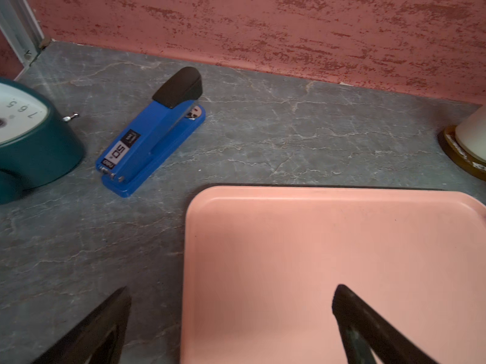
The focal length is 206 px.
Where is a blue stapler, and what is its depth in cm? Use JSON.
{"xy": [150, 141], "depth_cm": 20.5}
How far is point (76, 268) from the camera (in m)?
0.165
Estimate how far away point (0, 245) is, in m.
0.165
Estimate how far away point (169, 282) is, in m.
0.171
